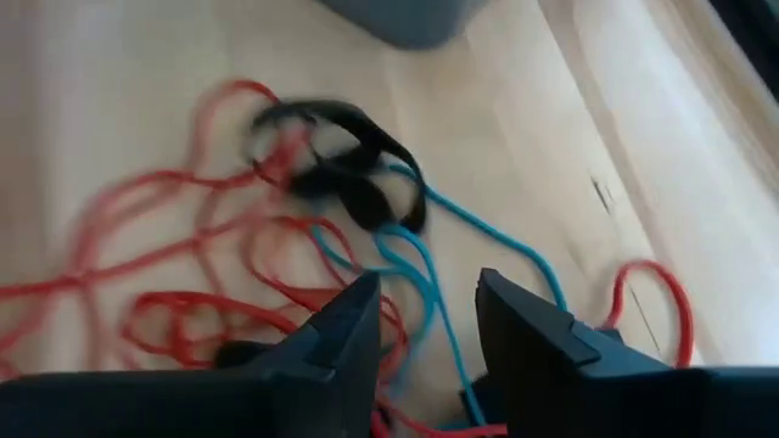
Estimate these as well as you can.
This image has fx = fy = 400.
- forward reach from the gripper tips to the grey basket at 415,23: 0.095 meters
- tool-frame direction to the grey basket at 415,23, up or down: up
